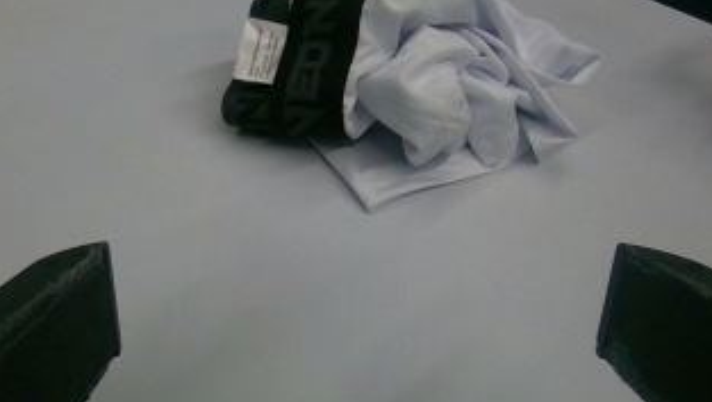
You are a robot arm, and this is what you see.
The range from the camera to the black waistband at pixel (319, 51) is 22.7 cm.
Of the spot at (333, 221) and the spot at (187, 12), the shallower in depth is the spot at (333, 221).
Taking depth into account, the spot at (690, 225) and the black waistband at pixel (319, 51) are 21.7 cm apart.
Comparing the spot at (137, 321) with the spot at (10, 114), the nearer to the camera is the spot at (137, 321).
